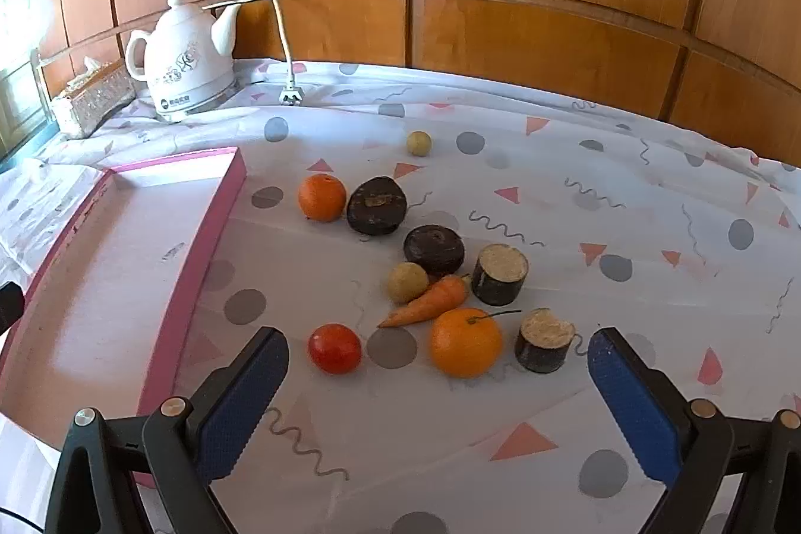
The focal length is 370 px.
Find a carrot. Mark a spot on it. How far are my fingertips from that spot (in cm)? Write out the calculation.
Where the fingertips would meet: at (440, 321), depth: about 12.9 cm
Carrot: at (450, 290), depth: about 22.8 cm
Forward = object depth - fingertip depth = 22.8 - 12.9 = 9.9 cm
Right of the fingertips: about 0.7 cm
Down from the fingertips: about 0.7 cm
Distance = sqrt(forward^2 + right^2 + down^2) = sqrt(9.9^2 + 0.7^2 + 0.7^2) = 9.9 cm
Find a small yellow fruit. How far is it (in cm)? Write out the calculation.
Position in the image: (407, 282)
Edge pixels: (391, 297), (421, 267)
Size in pixels = sqrt((421 - 391)^2 + (297 - 267)^2) = 42 px
Physical size: about 2.8 cm
Distance = focal length * physical size / size in pixels = 370 * 2.8 / 42 = 24.7 cm
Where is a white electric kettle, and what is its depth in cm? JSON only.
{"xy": [189, 65], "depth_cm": 40.5}
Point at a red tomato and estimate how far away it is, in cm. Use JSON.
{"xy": [334, 346], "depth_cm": 18.4}
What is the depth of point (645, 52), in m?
0.407
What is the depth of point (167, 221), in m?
0.271
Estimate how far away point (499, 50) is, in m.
0.463
